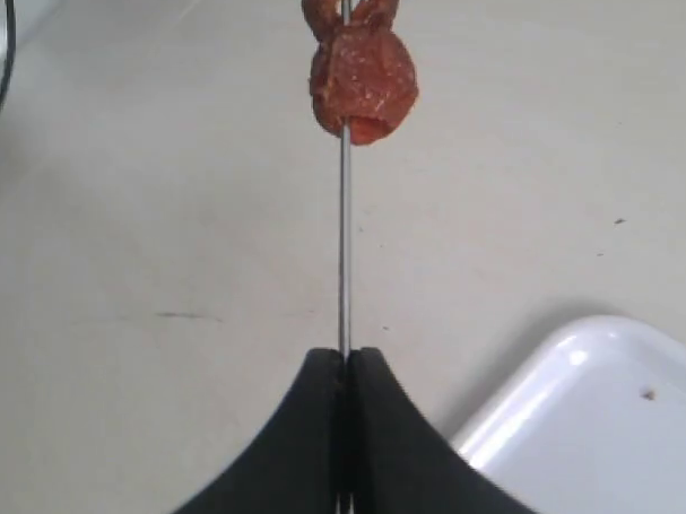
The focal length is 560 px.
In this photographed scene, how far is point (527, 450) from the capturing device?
0.801ft

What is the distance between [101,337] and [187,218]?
111mm

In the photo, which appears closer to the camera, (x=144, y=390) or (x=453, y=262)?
(x=453, y=262)

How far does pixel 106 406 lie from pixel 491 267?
270 mm

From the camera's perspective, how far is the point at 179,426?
13.51 inches

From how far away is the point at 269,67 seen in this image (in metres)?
0.511

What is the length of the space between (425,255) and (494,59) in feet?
0.495

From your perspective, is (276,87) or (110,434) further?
(276,87)

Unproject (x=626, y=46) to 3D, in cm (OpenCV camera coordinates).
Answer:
(16.4, -12.2, 32.1)

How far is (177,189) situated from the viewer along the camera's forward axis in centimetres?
48.3

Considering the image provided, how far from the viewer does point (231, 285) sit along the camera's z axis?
1.269ft

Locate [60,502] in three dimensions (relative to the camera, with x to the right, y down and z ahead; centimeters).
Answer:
(-17.6, 15.3, 35.6)

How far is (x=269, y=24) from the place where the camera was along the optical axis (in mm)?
552

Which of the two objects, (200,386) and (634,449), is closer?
(634,449)

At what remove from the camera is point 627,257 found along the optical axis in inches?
10.42

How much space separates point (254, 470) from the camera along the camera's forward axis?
0.074 metres

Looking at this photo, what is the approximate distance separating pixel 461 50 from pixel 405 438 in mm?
363

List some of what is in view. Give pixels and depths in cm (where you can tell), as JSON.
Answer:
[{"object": "skewer", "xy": [344, 245]}, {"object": "tray", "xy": [590, 438], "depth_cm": 23.5}]
